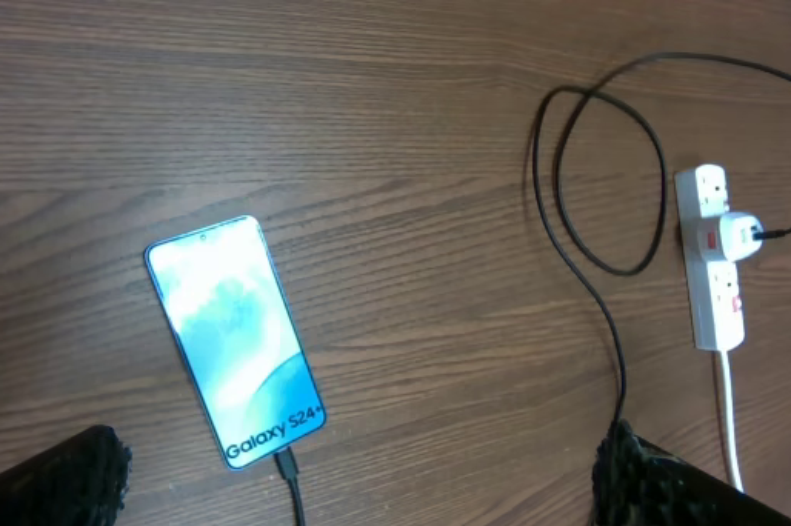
Determine whether the phone seen at [217, 283] is within 0.12 meters of the end-effector fingertips. Return a boolean.
False
